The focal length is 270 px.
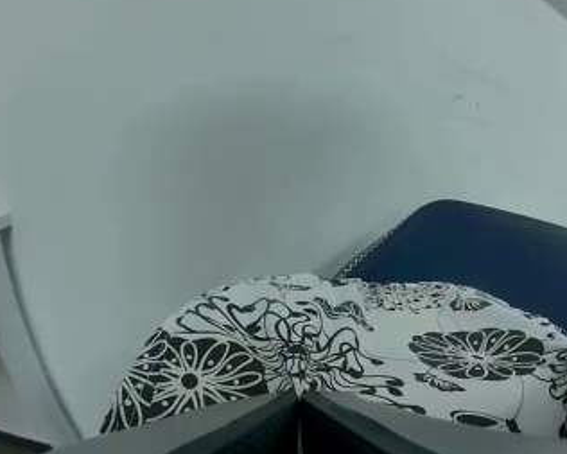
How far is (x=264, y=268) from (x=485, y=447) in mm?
400

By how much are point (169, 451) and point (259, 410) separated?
0.114 feet

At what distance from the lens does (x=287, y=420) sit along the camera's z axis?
0.275 feet

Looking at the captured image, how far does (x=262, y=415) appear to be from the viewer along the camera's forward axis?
0.252ft

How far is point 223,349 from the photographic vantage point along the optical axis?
137 millimetres

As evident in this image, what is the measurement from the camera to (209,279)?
1.417ft

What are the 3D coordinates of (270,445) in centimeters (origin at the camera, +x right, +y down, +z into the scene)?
(-0.5, 7.4, 7.4)

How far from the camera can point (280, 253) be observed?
0.44 meters

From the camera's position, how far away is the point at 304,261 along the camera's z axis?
1.449 feet

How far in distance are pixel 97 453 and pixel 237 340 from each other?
96mm

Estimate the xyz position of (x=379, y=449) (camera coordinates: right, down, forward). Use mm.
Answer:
(25, 59, 55)

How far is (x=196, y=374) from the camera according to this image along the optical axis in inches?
4.94

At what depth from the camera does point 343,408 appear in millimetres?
81

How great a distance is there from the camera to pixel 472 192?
445 mm

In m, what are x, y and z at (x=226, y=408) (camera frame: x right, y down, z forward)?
(-0.021, 0.063, 0.082)
